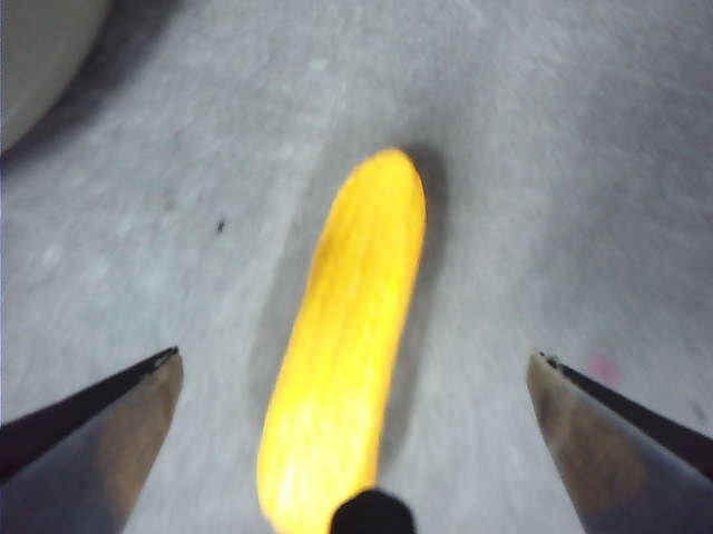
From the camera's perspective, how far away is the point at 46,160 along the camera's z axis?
219 mm

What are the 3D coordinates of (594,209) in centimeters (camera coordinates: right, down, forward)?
(8.7, -2.1, 19.3)

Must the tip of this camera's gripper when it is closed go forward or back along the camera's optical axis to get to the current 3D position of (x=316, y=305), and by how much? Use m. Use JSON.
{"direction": "forward", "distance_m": 0.040}

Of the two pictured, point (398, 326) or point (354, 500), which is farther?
point (398, 326)

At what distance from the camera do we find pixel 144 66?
215mm

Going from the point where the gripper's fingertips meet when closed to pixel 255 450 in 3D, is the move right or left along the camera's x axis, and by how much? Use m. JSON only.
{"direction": "left", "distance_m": 0.045}

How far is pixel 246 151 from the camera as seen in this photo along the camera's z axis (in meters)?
0.209

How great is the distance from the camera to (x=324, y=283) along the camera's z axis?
0.570 ft

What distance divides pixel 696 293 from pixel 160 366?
185 millimetres

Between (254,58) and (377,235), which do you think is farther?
(254,58)

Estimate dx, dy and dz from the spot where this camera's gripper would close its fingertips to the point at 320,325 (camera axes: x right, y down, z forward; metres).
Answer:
(-0.015, -0.005, 0.037)

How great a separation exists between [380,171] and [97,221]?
0.415ft

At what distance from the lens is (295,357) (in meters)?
0.174

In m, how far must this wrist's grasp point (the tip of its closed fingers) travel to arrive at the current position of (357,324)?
0.036

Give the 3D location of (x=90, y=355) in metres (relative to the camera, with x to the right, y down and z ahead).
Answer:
(-0.116, 0.038, 0.214)

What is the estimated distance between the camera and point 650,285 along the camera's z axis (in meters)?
0.190

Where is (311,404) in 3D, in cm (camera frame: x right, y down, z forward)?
(-1.8, 4.7, 16.8)

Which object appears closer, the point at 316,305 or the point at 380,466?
the point at 316,305

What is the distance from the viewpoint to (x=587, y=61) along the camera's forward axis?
195mm

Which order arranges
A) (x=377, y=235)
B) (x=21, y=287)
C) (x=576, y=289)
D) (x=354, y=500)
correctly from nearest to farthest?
(x=354, y=500), (x=377, y=235), (x=576, y=289), (x=21, y=287)

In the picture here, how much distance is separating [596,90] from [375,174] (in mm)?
94

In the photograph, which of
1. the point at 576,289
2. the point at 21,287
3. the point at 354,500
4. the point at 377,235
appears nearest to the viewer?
the point at 354,500

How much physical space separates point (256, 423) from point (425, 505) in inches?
2.92

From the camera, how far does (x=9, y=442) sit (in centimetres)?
8.1

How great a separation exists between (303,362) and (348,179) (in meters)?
0.068

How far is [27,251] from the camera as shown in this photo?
0.717 feet

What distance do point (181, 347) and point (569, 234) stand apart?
0.534 feet
